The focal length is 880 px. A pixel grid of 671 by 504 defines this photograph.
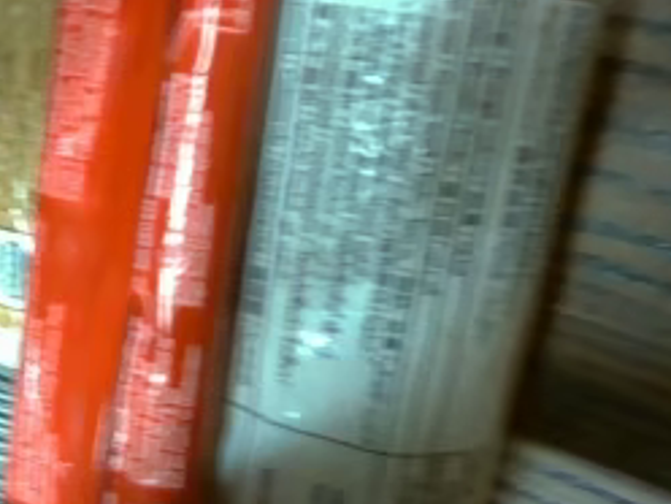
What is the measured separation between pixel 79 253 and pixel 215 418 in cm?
2.5

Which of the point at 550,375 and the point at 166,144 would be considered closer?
the point at 166,144

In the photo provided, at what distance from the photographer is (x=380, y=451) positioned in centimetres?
9.6

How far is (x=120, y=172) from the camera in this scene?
9.7 cm

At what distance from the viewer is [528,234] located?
95 mm

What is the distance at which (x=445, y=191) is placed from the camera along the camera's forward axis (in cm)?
9.0

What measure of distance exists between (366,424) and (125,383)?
0.028 metres

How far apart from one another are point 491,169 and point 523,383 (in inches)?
1.49

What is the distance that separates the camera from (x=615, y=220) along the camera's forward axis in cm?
10.9

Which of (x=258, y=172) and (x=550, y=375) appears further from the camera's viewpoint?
(x=550, y=375)

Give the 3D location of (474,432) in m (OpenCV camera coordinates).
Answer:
(0.015, 0.020, 0.101)

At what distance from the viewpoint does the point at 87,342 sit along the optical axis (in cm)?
10.0

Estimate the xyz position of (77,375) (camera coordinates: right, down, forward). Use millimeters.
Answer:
(-31, 15, 100)

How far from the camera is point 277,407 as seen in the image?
9.7 cm

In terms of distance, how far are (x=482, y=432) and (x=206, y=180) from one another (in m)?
0.042

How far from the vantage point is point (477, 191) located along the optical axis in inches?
3.55

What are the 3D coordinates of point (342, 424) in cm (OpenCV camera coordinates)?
(0.0, 1.9, 9.6)

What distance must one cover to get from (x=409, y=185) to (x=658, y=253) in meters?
0.036

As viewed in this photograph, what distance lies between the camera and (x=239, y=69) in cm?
9.1
